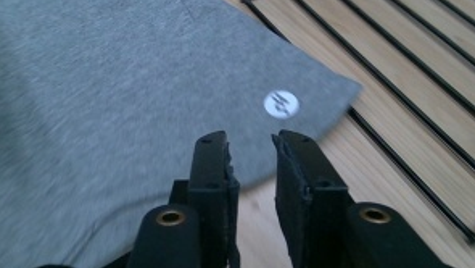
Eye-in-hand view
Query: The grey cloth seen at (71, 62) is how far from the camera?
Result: 19.8 centimeters
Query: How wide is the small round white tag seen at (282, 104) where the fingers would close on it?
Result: 1.9 centimeters
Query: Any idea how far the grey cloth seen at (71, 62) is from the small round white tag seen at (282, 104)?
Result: 12.1 centimeters
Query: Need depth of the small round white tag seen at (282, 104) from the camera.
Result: 19.1 centimeters
